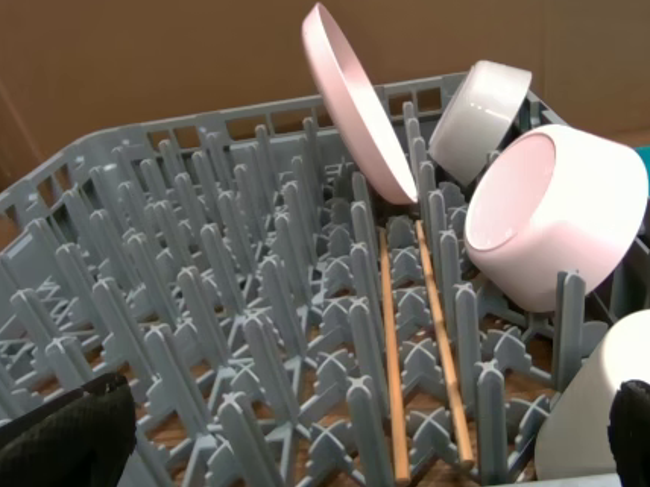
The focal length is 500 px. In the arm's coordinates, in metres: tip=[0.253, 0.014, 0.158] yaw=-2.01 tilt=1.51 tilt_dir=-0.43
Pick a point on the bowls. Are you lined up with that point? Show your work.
Bowls: pixel (553, 213)
Where the gripper would land if lowered straight down: below the picture
Offset right in the picture ≈ 0.088 m
Offset up in the picture ≈ 0.164 m
Picture right, in the arm's axes = (cos(yaw), sin(yaw)) = (cos(-2.01), sin(-2.01)) = (-0.425, -0.905)
Picture up, in the arm's axes = (-sin(yaw), cos(yaw)) = (0.905, -0.425)
Move = offset right × picture right + offset up × picture up = 0.088 × (-0.425, -0.905) + 0.164 × (0.905, -0.425) = (0.111, -0.149) m
Target = tip + move = (0.253, 0.014) + (0.111, -0.149) = (0.364, -0.135) m
Length of the move = √(0.111² + (-0.149)²) = 0.186 m
Lined up (within 0.02 m)? 0.186 ≥ 0.02, so no
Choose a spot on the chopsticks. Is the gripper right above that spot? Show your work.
Chopsticks: pixel (441, 331)
Where the gripper would land if lowered straight down: below the picture
Offset right in the picture ≈ 0.023 m
Offset up in the picture ≈ 0.173 m
Picture right, in the arm's axes = (cos(yaw), sin(yaw)) = (cos(-2.01), sin(-2.01)) = (-0.425, -0.905)
Picture up, in the arm's axes = (-sin(yaw), cos(yaw)) = (0.905, -0.425)
Move = offset right × picture right + offset up × picture up = 0.023 × (-0.425, -0.905) + 0.173 × (0.905, -0.425) = (0.147, -0.094) m
Target = tip + move = (0.253, 0.014) + (0.147, -0.094) = (0.400, -0.080) m
Length of the move = √(0.147² + (-0.094)²) = 0.174 m
Lined up (within 0.02 m)? 0.174 ≥ 0.02, so no
